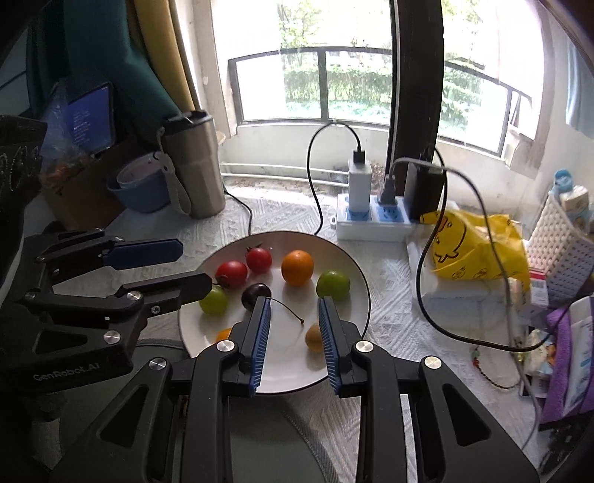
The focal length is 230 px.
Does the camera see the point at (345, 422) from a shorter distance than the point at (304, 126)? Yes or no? Yes
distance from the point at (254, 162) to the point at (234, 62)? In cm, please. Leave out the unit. 95.5
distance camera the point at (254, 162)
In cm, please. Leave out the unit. 193.4
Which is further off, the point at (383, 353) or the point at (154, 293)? point at (154, 293)
